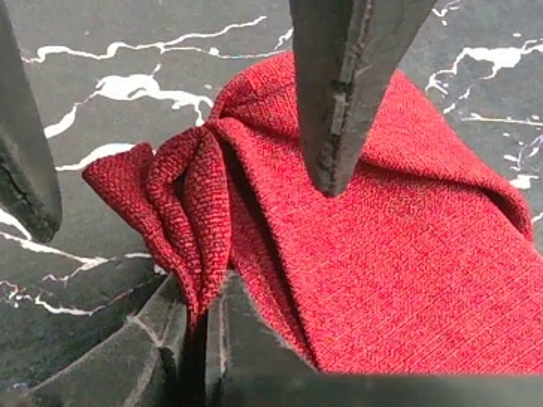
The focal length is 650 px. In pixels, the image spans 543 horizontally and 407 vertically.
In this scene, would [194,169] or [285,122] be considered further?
[285,122]

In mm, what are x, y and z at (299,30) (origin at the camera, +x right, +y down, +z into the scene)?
(5, -33, 126)

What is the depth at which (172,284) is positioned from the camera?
129 mm

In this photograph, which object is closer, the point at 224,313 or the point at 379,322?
the point at 224,313

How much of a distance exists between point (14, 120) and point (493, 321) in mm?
149

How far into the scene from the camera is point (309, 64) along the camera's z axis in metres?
0.12

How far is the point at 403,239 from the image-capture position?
7.96 inches

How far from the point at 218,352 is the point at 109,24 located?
17.1cm

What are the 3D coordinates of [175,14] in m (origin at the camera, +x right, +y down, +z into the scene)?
(-0.037, -0.072, 0.244)

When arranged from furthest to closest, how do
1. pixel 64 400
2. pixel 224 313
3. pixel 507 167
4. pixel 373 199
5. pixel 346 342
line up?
pixel 507 167 → pixel 373 199 → pixel 346 342 → pixel 224 313 → pixel 64 400

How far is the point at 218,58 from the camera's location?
0.24 metres

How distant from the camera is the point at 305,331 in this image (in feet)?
0.58

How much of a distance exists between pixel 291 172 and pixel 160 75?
6.5 cm

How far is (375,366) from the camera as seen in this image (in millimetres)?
179

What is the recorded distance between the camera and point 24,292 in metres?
0.17

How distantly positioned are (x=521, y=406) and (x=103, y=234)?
6.39 inches

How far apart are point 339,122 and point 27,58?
0.457 ft

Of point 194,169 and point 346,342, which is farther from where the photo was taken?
point 346,342

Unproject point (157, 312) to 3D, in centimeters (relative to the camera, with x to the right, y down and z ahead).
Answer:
(-2.0, 1.9, 11.3)

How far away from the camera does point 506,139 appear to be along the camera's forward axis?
0.26 meters

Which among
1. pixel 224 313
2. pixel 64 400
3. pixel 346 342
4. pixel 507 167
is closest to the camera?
pixel 64 400

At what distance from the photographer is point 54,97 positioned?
207 millimetres

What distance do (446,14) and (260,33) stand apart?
9.4 cm
